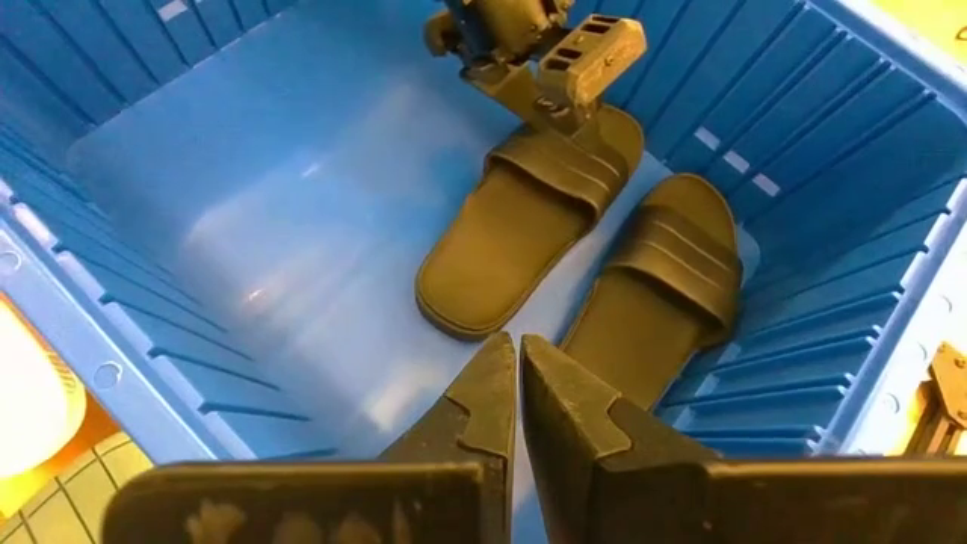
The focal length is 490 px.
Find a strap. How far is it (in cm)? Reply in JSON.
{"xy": [670, 250], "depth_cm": 38.2}
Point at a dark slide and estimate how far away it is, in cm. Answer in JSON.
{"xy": [659, 309], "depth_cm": 39.8}
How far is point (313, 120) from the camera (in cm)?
45.6
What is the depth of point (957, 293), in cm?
23.8
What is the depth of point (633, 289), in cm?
40.2
